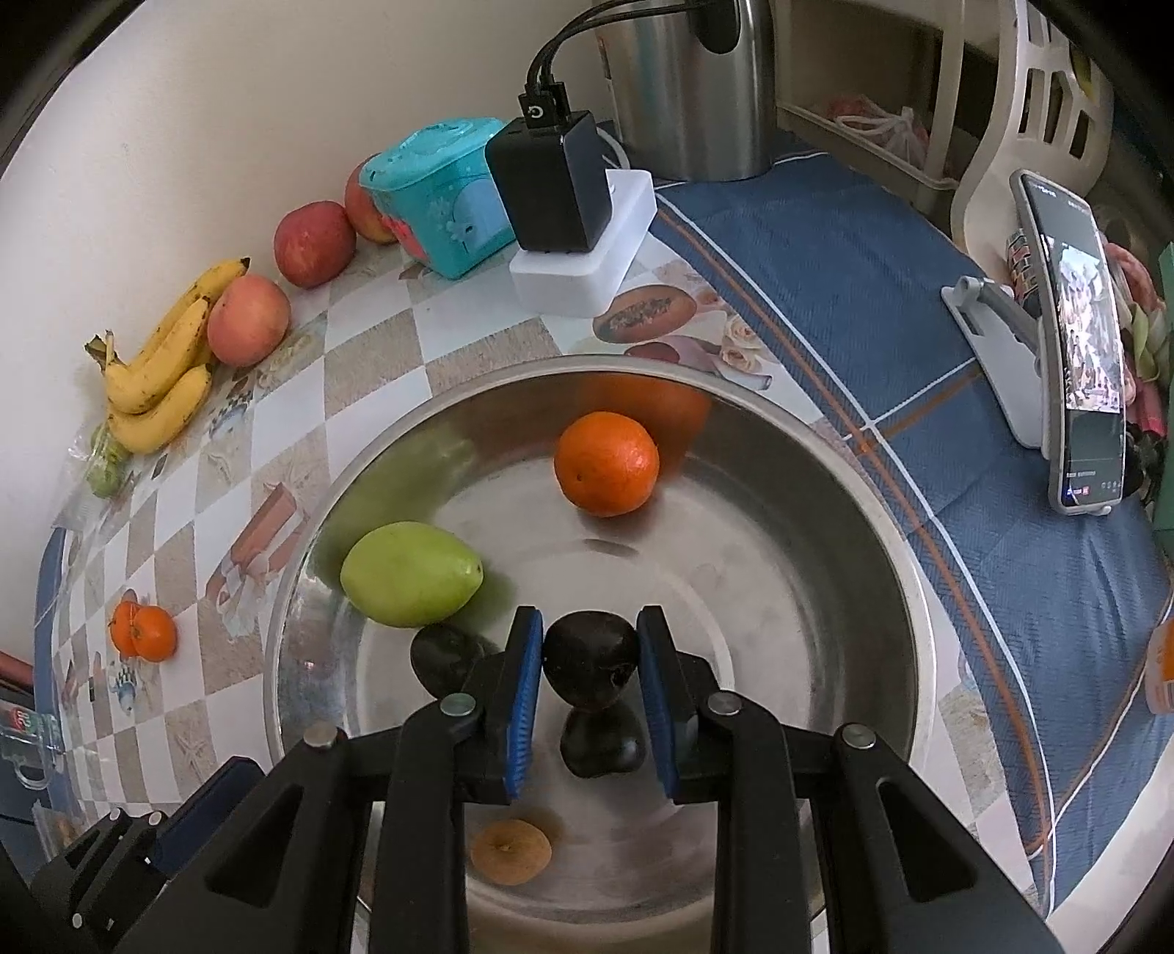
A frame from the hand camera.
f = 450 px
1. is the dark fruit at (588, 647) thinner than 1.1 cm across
Nope.
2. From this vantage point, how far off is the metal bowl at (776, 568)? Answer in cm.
14.8 cm.
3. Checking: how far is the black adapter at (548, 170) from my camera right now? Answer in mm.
Close to 148 mm.
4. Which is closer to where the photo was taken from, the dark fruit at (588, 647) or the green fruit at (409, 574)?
The dark fruit.
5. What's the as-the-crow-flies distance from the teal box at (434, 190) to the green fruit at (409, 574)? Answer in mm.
About 200 mm apart.
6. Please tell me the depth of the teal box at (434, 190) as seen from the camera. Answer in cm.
The teal box at (434, 190) sits about 18.9 cm away.
